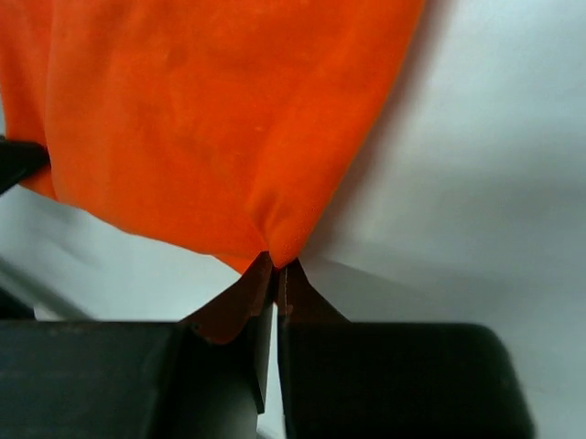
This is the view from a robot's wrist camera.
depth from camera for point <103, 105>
19.0cm
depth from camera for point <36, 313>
38.0cm
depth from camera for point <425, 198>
12.2cm
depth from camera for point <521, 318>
11.8cm
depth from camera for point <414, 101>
11.4cm
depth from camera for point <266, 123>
13.7cm
